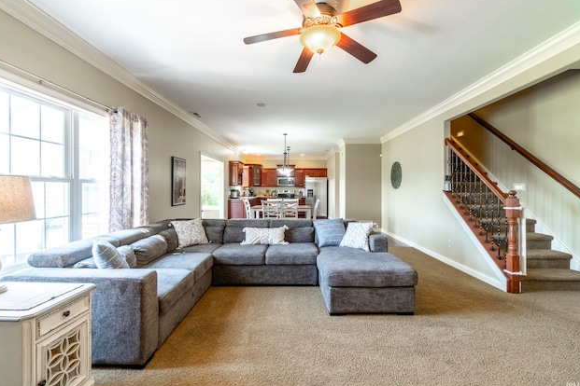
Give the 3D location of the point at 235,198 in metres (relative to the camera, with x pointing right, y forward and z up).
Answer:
(-1.84, 8.51, -0.18)

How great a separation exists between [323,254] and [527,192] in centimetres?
355

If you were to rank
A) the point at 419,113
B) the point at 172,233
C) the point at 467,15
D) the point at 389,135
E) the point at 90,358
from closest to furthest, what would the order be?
the point at 90,358
the point at 467,15
the point at 172,233
the point at 419,113
the point at 389,135

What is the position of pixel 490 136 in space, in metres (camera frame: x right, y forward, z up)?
(3.73, 4.67, 1.05)

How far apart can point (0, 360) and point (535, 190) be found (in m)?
5.85

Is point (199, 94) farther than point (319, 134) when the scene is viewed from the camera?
No

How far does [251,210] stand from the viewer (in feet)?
20.8

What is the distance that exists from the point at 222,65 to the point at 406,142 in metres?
4.36

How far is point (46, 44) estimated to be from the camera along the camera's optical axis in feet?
7.14

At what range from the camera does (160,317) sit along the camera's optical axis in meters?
1.97

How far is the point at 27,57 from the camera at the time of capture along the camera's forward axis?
2015 millimetres

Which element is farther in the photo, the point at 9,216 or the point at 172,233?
the point at 172,233

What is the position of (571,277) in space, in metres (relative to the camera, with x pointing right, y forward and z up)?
(3.39, 3.03, -1.02)

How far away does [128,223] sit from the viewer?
10.1ft

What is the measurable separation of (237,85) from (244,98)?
49 cm

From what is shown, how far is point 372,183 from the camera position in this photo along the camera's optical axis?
7.01m

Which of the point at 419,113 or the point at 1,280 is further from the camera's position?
the point at 419,113

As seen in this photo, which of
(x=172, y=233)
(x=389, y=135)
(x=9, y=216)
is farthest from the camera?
(x=389, y=135)

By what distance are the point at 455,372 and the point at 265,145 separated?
24.1ft

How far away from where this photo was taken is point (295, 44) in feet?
8.15

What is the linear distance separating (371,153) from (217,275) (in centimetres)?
542

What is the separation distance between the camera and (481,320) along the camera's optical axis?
238 cm

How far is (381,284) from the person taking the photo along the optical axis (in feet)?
8.14
